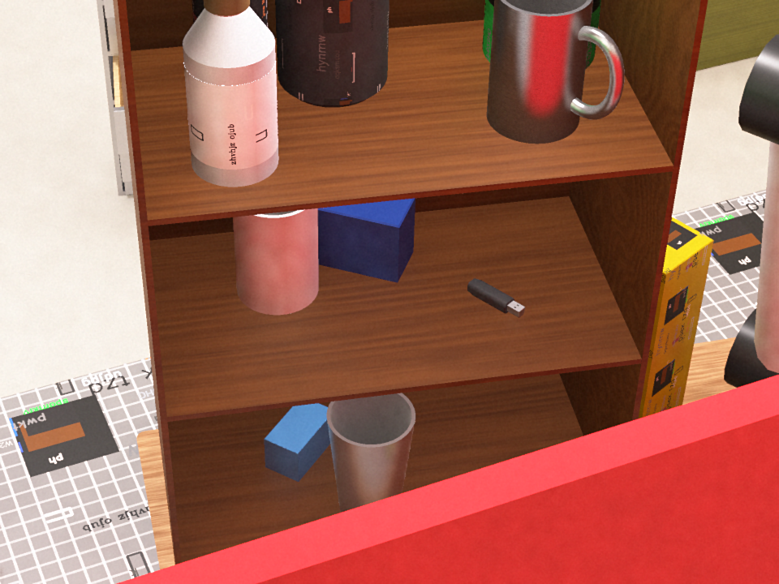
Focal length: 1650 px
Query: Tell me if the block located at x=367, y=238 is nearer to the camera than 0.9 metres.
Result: no
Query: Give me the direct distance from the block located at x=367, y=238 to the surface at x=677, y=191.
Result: ~1.60 metres
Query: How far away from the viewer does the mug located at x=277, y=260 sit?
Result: ~1.28 metres
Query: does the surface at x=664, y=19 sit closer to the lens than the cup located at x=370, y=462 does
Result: yes
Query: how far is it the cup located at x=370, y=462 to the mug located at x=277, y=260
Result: ~0.18 metres
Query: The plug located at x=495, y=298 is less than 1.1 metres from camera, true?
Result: no
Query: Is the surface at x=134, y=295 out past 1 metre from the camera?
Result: yes
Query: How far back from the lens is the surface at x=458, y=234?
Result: ~1.40 metres
